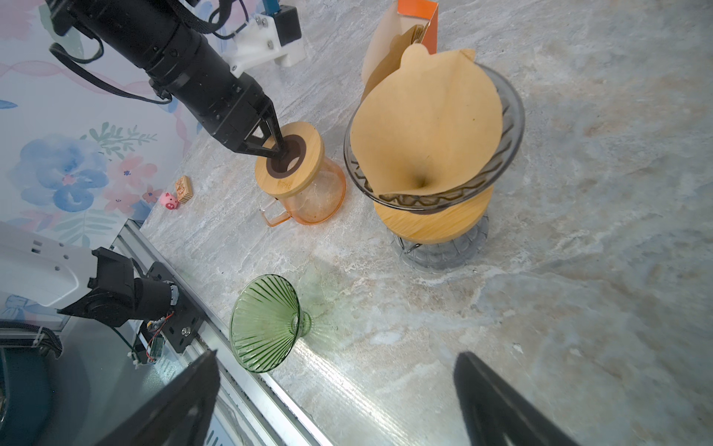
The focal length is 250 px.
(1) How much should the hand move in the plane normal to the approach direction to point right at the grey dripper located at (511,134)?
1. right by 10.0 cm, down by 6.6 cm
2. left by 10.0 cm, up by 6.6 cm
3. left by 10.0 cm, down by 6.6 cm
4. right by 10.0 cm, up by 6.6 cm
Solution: 4
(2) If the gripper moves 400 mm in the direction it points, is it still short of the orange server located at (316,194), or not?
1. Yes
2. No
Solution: 2
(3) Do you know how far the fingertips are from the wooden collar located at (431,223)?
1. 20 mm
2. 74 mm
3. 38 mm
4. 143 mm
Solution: 4
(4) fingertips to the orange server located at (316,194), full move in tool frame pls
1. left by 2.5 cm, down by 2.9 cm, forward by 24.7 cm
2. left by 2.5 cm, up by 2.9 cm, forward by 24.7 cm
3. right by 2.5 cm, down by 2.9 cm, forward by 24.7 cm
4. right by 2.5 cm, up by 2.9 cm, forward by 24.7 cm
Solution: 1
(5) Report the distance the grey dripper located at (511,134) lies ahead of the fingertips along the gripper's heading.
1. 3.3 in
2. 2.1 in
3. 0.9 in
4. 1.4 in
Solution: 1
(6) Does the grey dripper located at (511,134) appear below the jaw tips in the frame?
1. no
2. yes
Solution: 1
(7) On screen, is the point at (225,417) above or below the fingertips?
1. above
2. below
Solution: 2
